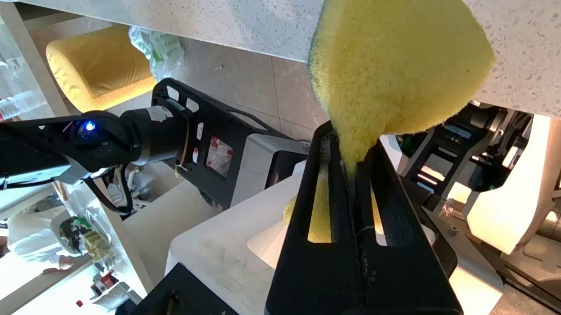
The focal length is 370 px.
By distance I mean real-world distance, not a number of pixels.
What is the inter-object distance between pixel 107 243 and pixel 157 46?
105.0 cm

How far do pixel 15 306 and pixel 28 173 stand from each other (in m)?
3.32

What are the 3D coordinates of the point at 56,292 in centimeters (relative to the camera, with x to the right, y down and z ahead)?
(-181.6, 109.9, 314.5)

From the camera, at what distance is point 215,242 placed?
12.17 inches

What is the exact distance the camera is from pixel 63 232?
1687 mm

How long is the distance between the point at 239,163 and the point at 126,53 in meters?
1.78

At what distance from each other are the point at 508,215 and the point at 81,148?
102.1 centimetres

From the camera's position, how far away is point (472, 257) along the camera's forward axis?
0.38 m

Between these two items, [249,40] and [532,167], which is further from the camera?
[532,167]

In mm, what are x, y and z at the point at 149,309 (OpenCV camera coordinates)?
(-94, 110, 276)

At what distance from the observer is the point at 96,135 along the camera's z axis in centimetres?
49.4

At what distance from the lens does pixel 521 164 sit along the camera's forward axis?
0.88 meters

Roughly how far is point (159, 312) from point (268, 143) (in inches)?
10.72

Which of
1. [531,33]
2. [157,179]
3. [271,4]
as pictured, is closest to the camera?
[531,33]

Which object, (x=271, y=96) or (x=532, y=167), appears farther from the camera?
(x=271, y=96)

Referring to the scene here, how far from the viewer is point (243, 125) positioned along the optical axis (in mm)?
535

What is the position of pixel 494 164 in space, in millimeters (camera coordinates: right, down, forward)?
(601, 19, 980)

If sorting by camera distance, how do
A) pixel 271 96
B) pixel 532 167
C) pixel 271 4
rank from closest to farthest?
pixel 271 4 < pixel 532 167 < pixel 271 96

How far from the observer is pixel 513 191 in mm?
925

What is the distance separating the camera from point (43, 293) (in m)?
3.10

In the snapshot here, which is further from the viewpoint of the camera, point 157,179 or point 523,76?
point 157,179

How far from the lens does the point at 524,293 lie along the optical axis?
1.154 feet

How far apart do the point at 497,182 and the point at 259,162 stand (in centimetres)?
77.2
